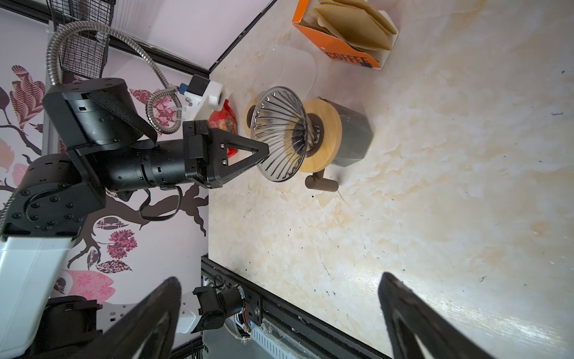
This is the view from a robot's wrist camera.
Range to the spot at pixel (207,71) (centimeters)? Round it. Roughly 88 cm.
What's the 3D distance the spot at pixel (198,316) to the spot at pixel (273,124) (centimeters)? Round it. ~44 cm
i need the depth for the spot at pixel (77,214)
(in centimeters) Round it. That's 23 cm.
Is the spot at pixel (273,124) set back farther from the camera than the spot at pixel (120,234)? No
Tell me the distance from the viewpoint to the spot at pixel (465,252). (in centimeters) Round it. Looks like 24 cm.
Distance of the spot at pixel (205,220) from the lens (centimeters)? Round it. Looks like 86 cm.
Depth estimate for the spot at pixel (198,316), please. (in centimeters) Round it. Around 45 cm.
